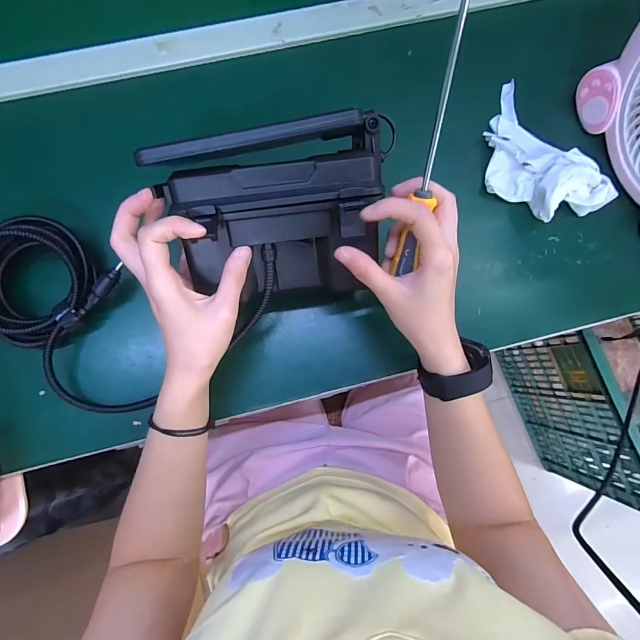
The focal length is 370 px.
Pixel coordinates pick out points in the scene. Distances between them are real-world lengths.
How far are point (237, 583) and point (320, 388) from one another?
194mm

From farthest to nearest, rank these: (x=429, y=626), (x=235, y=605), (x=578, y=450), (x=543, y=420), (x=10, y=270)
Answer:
(x=543, y=420) > (x=578, y=450) > (x=10, y=270) > (x=235, y=605) > (x=429, y=626)

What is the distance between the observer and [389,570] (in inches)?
9.86

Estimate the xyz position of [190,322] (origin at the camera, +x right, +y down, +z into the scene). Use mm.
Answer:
(-99, 2, 284)

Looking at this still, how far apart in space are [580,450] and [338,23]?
3.265ft

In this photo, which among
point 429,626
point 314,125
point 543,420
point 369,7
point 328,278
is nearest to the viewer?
point 429,626

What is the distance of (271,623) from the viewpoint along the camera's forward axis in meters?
0.21

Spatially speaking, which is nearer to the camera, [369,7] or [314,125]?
[314,125]

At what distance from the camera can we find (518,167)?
0.41 metres

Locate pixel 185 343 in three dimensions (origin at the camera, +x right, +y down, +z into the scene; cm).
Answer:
(-10.3, 1.8, 28.8)

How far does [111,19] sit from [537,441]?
4.849 feet

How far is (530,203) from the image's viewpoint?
0.42 meters

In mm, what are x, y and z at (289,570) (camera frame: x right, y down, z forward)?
(-21, 169, 253)

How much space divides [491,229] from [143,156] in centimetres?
37.5

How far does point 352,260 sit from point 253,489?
13.03 inches

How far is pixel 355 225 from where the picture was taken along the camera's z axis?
299mm

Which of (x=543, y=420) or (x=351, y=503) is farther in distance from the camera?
(x=543, y=420)

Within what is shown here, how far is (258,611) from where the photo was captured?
0.734 feet

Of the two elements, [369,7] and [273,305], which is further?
[369,7]

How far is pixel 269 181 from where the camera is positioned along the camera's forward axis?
29.1cm

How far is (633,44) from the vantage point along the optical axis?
0.37 m

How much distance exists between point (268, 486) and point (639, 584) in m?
1.21

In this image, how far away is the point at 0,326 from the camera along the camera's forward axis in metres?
0.35
